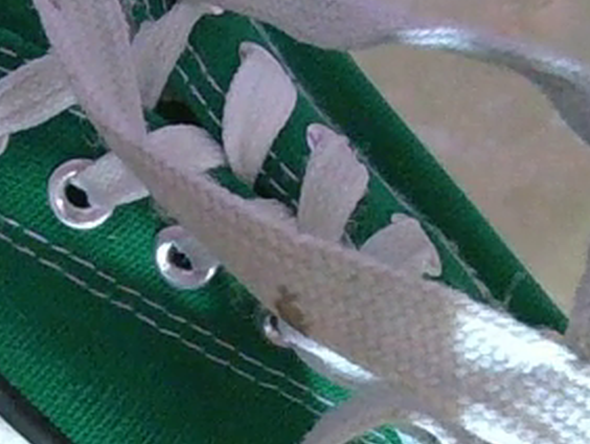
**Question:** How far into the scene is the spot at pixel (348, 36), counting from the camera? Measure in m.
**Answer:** 0.110 meters.

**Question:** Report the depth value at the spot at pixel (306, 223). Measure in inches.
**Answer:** 4.0 inches.

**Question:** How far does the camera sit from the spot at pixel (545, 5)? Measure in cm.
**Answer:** 20.5 centimeters.

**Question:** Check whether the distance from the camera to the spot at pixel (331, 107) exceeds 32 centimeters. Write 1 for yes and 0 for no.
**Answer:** 0

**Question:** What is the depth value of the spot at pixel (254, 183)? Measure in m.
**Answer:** 0.108 meters.

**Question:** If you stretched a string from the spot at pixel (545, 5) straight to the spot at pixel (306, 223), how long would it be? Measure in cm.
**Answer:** 12.8 centimeters.

